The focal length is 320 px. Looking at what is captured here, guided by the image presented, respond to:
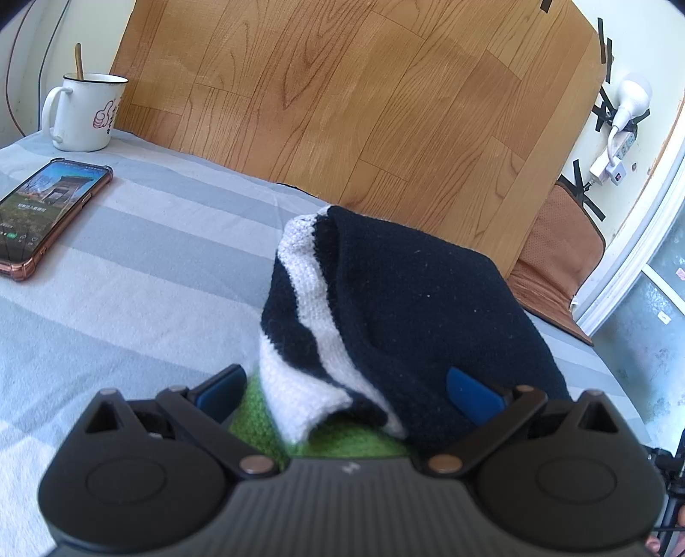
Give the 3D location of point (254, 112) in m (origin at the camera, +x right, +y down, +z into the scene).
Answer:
(-0.125, -0.235, 0.355)

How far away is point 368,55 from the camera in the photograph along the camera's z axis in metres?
0.329

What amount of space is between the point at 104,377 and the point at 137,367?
1.7 cm

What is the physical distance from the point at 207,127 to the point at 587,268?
2.722 ft

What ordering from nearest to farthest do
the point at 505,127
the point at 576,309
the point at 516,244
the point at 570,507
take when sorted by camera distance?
the point at 570,507, the point at 505,127, the point at 516,244, the point at 576,309

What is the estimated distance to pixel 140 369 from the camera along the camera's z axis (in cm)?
11.9

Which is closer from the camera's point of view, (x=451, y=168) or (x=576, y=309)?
(x=451, y=168)

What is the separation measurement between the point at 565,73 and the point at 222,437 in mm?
633

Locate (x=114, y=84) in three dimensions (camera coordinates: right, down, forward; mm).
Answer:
(-245, -216, 207)

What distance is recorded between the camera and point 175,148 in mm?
350

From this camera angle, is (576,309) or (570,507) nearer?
(570,507)

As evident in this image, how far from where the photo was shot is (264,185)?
374mm

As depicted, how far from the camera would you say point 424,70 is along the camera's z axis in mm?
350

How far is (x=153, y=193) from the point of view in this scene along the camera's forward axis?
0.231 meters

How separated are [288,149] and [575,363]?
0.543m

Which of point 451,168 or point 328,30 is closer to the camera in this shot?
point 328,30

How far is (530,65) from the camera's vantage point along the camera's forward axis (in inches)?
13.60

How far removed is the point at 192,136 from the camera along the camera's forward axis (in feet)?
1.148

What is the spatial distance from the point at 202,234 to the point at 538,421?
0.237 metres

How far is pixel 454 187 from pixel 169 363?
1.506 ft

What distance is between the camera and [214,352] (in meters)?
0.149

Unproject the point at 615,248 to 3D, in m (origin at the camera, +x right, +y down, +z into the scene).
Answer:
(0.671, -0.114, 0.594)

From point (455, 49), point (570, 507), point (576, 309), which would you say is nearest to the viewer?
point (570, 507)
